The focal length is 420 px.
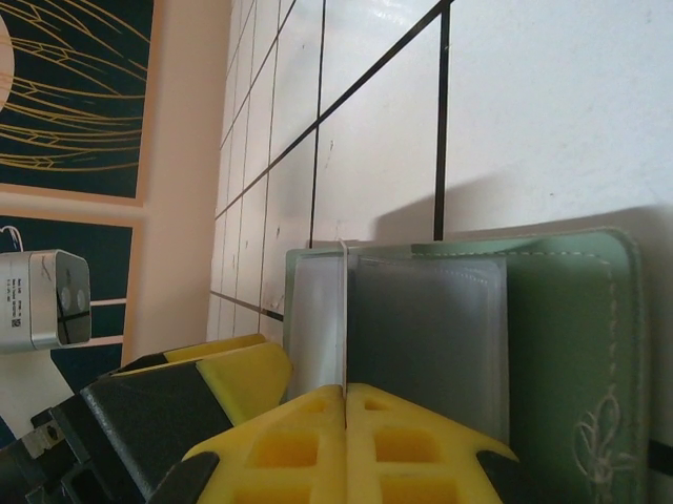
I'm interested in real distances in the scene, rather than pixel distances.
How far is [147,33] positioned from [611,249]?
0.727 m

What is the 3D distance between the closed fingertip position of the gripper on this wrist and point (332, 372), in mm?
52

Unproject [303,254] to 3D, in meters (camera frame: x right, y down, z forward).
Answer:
(-0.013, -0.001, 0.170)

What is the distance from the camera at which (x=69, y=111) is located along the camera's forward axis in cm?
57.8

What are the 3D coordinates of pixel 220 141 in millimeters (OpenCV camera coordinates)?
(-180, -179, 643)

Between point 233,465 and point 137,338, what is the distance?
607 mm

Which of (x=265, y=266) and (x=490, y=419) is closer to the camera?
(x=490, y=419)

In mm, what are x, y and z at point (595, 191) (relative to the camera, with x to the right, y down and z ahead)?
(44, -11, 69)

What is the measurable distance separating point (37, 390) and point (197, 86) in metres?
0.566

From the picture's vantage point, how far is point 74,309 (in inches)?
7.40

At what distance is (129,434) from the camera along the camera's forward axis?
12.9 centimetres

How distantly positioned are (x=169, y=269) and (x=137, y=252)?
0.167ft

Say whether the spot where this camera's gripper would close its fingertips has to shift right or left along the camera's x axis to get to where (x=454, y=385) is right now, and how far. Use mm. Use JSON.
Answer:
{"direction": "right", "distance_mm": 24}

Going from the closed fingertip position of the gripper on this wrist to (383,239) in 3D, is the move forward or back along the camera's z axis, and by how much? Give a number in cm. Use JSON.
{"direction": "forward", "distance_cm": 4.3}

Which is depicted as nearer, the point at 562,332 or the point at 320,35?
the point at 562,332

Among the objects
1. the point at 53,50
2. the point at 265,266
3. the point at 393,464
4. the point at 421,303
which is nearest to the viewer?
the point at 393,464

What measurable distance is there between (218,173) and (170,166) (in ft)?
0.227

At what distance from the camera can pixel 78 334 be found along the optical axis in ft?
0.624

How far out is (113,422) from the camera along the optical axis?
5.07 inches

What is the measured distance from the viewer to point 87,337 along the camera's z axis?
20.1 cm

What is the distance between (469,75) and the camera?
0.101 meters

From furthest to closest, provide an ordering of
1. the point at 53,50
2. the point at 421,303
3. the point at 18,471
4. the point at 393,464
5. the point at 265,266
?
the point at 53,50 > the point at 265,266 > the point at 18,471 > the point at 421,303 > the point at 393,464

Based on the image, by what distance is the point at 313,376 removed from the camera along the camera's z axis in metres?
0.158

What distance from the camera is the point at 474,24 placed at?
0.101m

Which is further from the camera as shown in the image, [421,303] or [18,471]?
[18,471]

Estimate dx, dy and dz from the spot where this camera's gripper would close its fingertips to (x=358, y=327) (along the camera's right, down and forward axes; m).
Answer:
(0.005, -0.012, 0.036)
